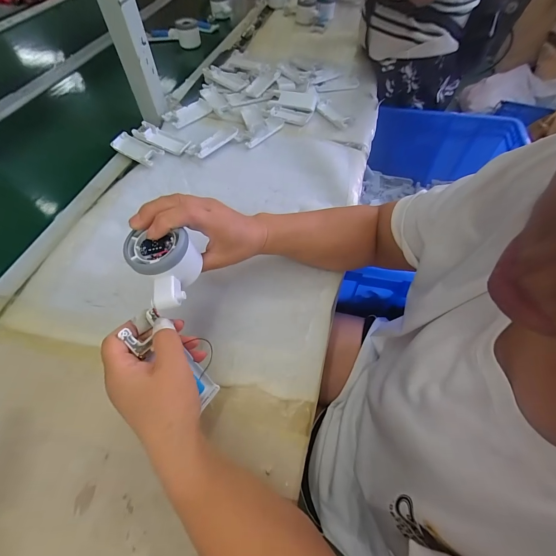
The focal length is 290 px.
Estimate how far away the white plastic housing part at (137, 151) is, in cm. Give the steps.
Edges: (110, 142), (152, 163)
True size ≈ 8.6 cm
Size in pixels = √((152 − 110)² + (163 − 142)²) = 47 px
Depth = focal length × true size ÷ size in pixels = 290 × 8.6 ÷ 47 = 53.1 cm
